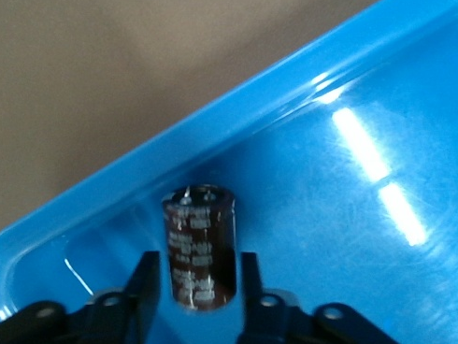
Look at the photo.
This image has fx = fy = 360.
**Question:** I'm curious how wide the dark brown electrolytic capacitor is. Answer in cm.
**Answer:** 2.6 cm

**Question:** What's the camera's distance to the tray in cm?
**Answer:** 14.6 cm

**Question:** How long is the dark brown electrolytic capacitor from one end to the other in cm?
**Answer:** 4.9 cm

